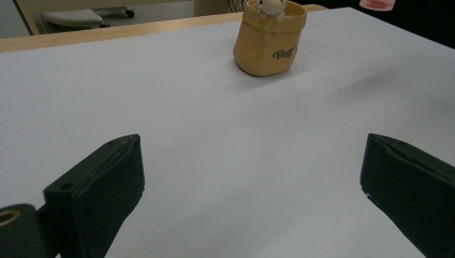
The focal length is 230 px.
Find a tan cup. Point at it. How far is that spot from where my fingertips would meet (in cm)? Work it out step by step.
Where the fingertips would meet: at (247, 144), depth ≈ 11.4 cm
Tan cup: at (270, 43), depth ≈ 27.6 cm
Ahead = object depth − fingertip depth = 27.6 − 11.4 = 16.2 cm
Right of the fingertips ≈ 4.2 cm
Down from the fingertips ≈ -10.9 cm
Distance = √(ahead² + right² + down²) = √(16.2² + 4.2² + (-10.9)²) = 20.0 cm
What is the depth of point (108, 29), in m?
0.410
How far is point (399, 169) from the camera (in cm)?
7.3
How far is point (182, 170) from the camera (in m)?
0.191
